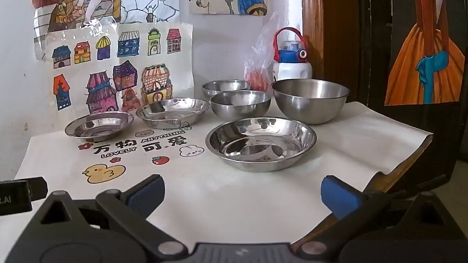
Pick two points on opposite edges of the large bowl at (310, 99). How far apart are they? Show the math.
Physical size ≈ 13.8 cm
Edge pixels: (274, 97), (343, 105)
Size in the image = √((343 - 274)² + (105 - 97)²) = 69 px
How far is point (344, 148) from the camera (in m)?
0.38
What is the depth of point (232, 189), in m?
0.29
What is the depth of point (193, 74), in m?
0.65
